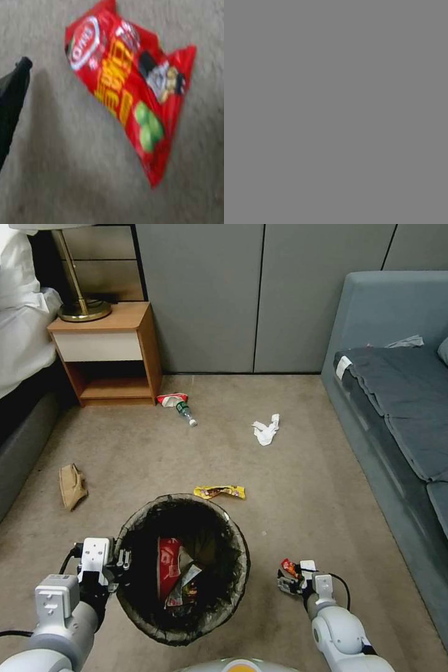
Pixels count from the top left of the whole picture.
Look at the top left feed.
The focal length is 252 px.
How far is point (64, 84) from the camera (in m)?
0.130
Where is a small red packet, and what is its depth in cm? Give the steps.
Pixel: (132, 98)
Edge pixels: (107, 107), (195, 47)
Size in pixels = √((195 − 107)² + (107 − 47)²) = 107 px
Real size ≈ 4.8 cm
Depth = focal length × real size / size in pixels = 252 × 4.8 / 107 = 11.3 cm
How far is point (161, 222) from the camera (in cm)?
11.6
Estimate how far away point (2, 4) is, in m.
0.140
